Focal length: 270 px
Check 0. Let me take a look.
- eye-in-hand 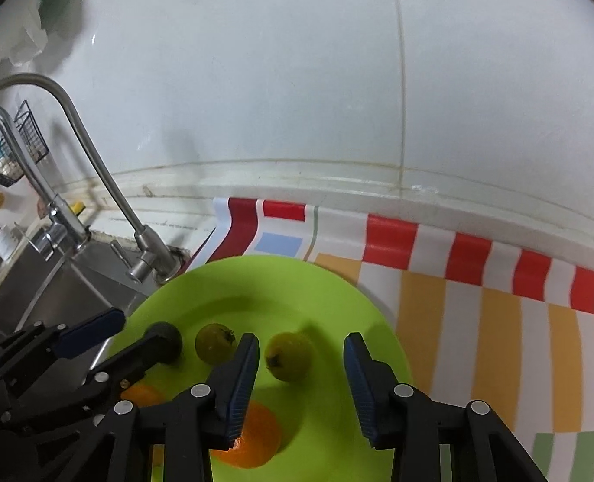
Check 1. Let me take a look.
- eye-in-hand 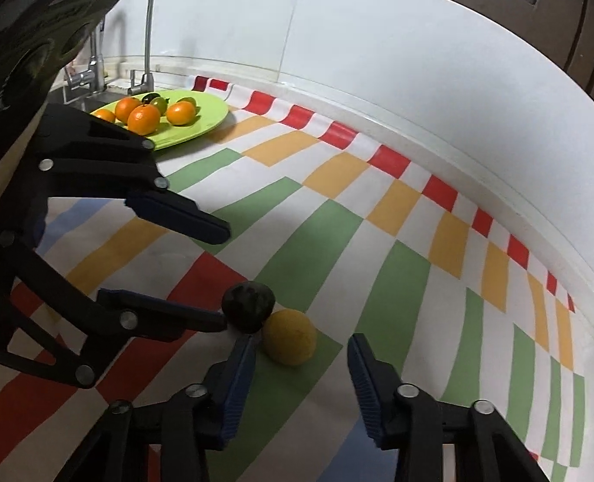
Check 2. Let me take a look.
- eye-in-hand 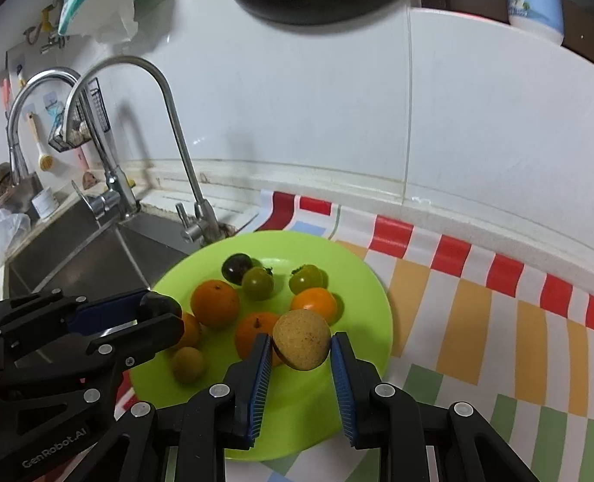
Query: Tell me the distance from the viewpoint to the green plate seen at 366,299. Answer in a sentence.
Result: The camera is separated from the green plate seen at 366,299 by 20.3 centimeters.
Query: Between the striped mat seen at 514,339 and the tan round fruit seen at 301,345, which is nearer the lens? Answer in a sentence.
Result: Of the tan round fruit seen at 301,345 and the striped mat seen at 514,339, the shallower in depth is the tan round fruit.
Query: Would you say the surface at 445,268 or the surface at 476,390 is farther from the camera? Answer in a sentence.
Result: Of the surface at 445,268 and the surface at 476,390, the more remote from the camera is the surface at 445,268.
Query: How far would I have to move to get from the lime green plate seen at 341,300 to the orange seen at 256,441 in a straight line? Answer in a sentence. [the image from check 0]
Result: Going straight from the lime green plate seen at 341,300 to the orange seen at 256,441 covers 10.0 centimeters.
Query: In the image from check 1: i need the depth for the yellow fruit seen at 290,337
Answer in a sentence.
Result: The scene depth at the yellow fruit seen at 290,337 is 12.1 centimeters.
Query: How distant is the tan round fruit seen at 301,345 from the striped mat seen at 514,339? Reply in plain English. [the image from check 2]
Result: Straight-line distance, the striped mat seen at 514,339 to the tan round fruit seen at 301,345: 20.0 centimeters.
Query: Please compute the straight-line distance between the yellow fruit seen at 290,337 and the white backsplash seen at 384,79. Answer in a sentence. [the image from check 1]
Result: The distance from the yellow fruit seen at 290,337 to the white backsplash seen at 384,79 is 32.1 centimeters.
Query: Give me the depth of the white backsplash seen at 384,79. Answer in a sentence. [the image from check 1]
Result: In camera coordinates, the white backsplash seen at 384,79 has a depth of 28.3 centimeters.
